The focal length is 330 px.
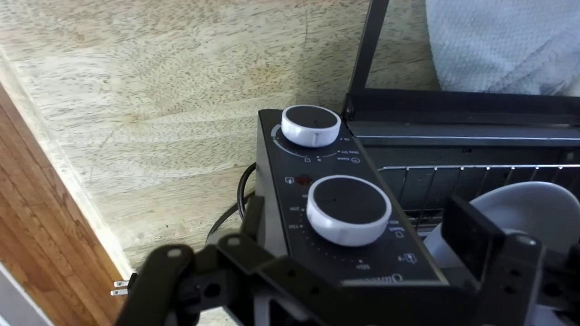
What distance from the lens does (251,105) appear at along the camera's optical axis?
0.29m

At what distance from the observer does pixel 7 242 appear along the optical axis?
1.25 m

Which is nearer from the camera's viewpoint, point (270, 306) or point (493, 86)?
point (270, 306)

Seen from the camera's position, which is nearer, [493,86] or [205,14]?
[205,14]

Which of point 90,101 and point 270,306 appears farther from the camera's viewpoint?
point 90,101

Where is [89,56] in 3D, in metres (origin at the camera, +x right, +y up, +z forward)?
(-0.153, 0.082, 0.251)

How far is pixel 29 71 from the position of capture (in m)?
0.25

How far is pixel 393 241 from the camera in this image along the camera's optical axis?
170 mm

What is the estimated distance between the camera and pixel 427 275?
6.14 inches

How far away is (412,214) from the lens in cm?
27.9

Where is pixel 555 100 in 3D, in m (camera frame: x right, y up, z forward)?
(0.249, 0.061, 0.314)

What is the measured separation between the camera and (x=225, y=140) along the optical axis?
30.5 cm

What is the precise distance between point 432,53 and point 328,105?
101mm

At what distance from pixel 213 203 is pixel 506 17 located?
30.9 centimetres

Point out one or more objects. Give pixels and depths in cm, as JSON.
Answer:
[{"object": "dimpled cloth", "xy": [503, 45], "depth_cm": 28.8}, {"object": "control strip", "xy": [331, 166], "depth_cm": 21.8}]

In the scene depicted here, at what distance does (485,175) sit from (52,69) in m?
0.35

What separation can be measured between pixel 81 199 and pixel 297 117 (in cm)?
22.2

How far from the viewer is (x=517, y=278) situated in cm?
9.0
